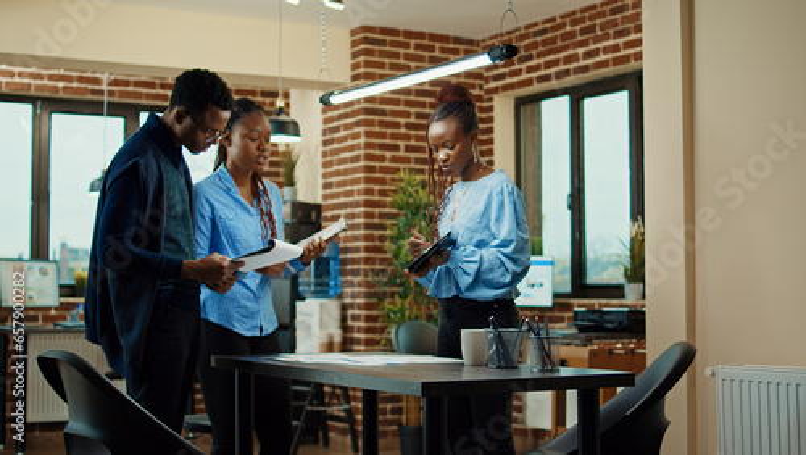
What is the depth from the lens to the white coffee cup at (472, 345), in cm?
264.1
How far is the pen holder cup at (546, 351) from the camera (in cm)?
242.8
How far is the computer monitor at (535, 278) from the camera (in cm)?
668.4
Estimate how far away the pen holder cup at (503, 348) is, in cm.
253.3
